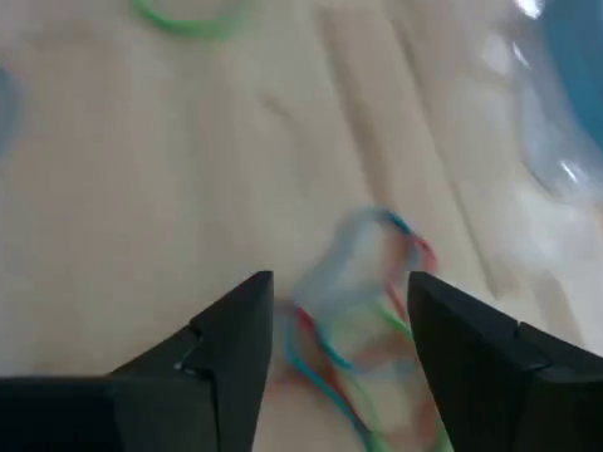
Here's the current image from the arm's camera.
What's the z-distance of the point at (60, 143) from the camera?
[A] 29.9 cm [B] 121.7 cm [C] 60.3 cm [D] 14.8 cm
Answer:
[D] 14.8 cm
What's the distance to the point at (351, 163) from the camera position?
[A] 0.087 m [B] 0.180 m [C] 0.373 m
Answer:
[B] 0.180 m
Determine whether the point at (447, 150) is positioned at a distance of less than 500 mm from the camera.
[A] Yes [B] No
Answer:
[A] Yes
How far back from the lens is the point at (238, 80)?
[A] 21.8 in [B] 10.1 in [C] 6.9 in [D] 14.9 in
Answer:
[C] 6.9 in
